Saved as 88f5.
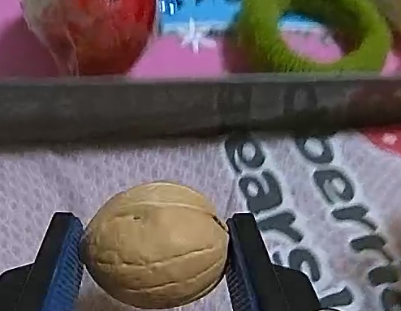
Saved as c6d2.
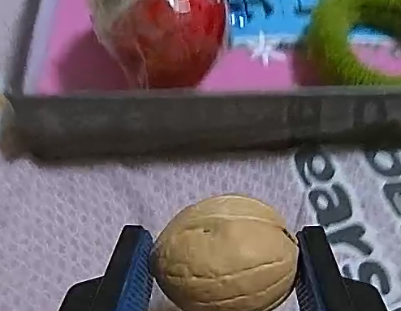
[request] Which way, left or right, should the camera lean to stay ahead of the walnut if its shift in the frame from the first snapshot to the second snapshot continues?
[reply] right
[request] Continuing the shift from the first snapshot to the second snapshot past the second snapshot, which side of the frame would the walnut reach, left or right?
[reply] right
